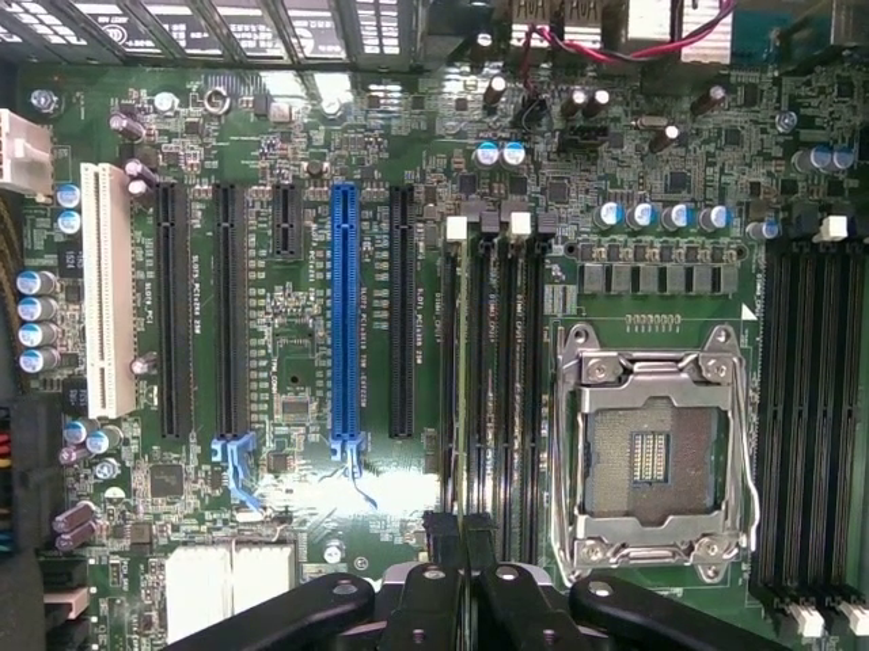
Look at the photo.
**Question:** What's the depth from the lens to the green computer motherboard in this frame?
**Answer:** ~19.7 cm

